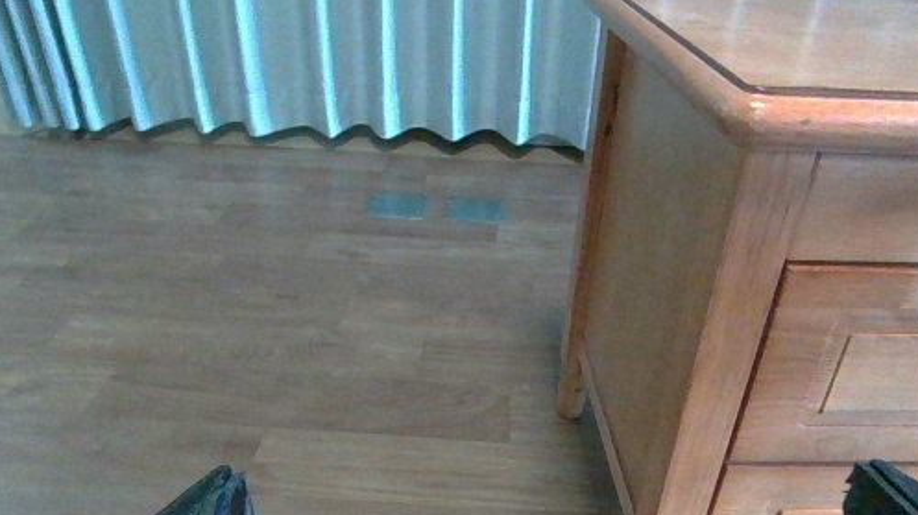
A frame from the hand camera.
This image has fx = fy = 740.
the drawer at pixel <863, 375> horizontal offset from tool tip (centimetres; use signs: + is left): -24.1
